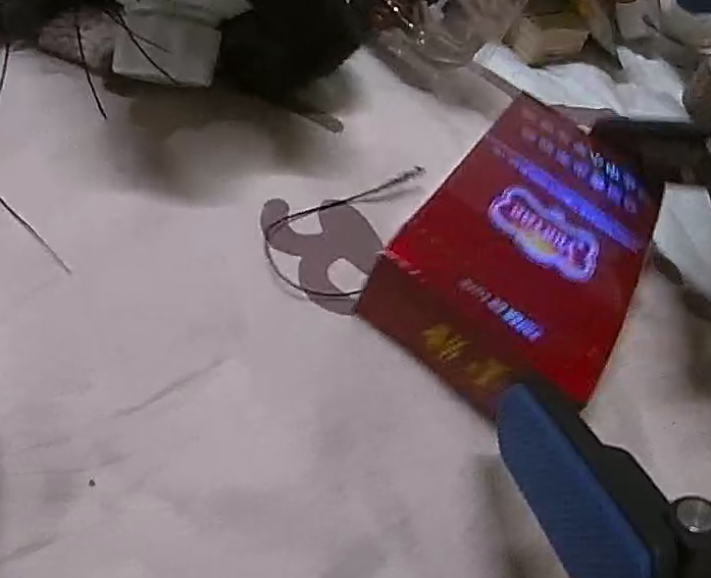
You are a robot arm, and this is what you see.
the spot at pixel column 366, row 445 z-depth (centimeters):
13
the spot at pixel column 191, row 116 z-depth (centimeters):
17
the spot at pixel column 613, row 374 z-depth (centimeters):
16
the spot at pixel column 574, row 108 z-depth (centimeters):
23
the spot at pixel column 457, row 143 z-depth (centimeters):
20
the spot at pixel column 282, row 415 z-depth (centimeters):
13
